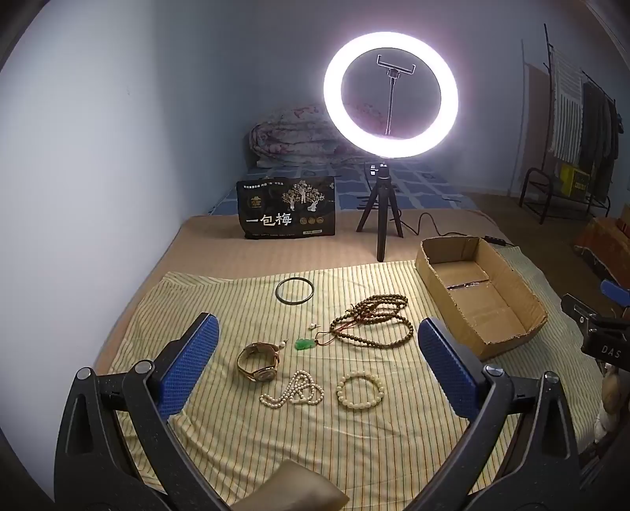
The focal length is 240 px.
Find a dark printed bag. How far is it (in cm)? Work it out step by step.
Position in the image: (274, 206)
Opposite edges: (238, 208), (335, 206)
Apparent size = sqrt((335 - 238)^2 + (208 - 206)^2) = 97 px
True size ≈ 23.3 cm
Distance = focal length * true size / apparent size = 240 * 23.3 / 97 = 57.6 cm
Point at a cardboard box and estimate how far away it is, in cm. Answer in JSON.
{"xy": [488, 307], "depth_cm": 35.4}
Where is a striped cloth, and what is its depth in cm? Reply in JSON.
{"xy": [370, 442], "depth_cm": 21.2}
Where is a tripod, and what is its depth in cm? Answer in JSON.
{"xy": [384, 190], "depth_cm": 48.7}
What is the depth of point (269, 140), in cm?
113.3
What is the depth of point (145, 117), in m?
0.427
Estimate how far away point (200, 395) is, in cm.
26.4
